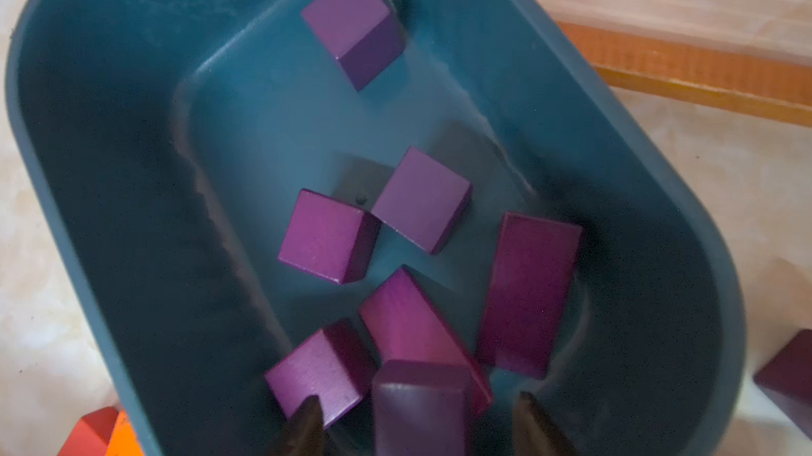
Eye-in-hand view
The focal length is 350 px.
(1) What planar nudge makes the fingers point straight at the bin located at (92, 185)? Reply in plain English.
Solution: The lateral and vertical move bringing the gripper in line with the bin located at (92, 185) is 4.8 in to the left and 1.6 in up.
(2) How far forward along the tool axis does the bin located at (92, 185) sit relative to the gripper's fingertips? Reply in plain English.
Solution: The along-axis distance from the fingertips to the bin located at (92, 185) works out to 2.2 in.
